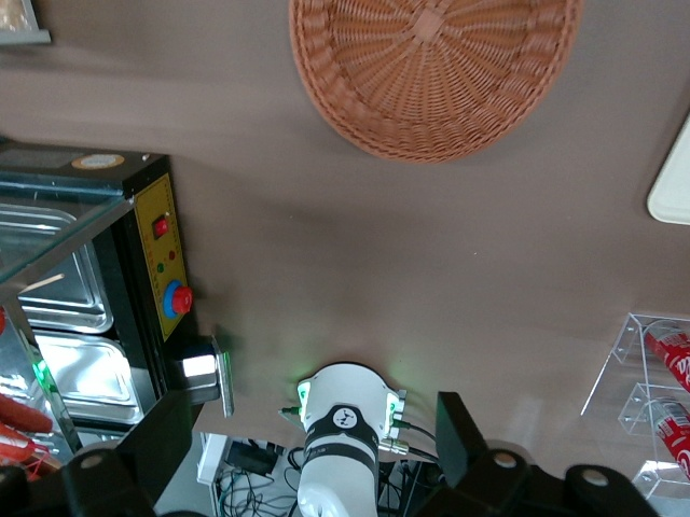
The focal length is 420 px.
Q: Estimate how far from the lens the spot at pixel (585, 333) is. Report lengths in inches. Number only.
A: 26.4
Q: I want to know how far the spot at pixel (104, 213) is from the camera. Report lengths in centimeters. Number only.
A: 45.2
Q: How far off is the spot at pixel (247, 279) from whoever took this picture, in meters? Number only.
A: 0.684
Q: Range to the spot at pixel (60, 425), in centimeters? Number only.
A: 43.8
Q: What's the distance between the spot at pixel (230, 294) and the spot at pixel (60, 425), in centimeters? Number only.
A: 30.9
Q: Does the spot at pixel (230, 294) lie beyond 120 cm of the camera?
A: No.
